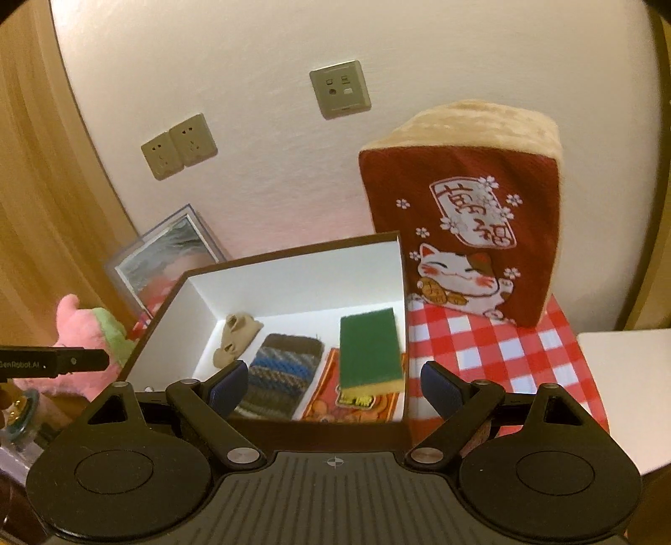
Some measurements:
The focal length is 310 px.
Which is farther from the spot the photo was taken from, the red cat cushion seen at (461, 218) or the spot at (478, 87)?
the spot at (478, 87)

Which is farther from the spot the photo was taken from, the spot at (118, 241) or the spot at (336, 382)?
the spot at (118, 241)

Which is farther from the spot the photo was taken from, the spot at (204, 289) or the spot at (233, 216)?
the spot at (233, 216)

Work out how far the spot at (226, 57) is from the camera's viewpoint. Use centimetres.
41.4 centimetres

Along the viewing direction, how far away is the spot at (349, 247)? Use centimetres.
40.1 centimetres

